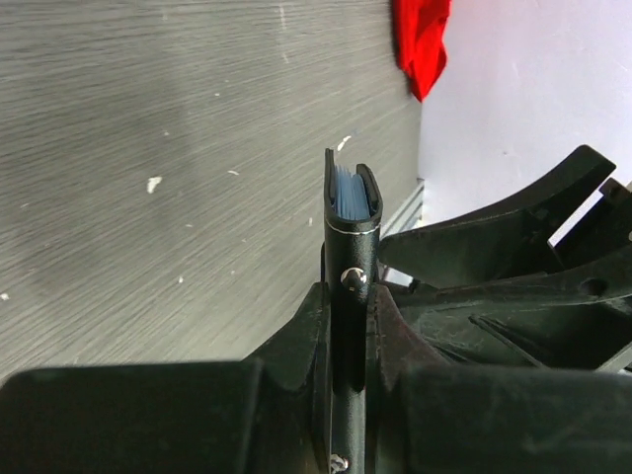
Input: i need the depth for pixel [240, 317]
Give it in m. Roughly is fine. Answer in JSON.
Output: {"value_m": 0.33}
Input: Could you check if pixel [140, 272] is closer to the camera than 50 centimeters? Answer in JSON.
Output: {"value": true}
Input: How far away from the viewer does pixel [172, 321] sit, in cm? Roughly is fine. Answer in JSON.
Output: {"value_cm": 26}
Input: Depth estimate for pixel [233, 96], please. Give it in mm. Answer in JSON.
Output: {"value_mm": 270}
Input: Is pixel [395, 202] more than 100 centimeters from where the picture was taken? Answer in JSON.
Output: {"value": false}
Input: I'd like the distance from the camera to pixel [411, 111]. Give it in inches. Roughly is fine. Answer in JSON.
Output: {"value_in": 24}
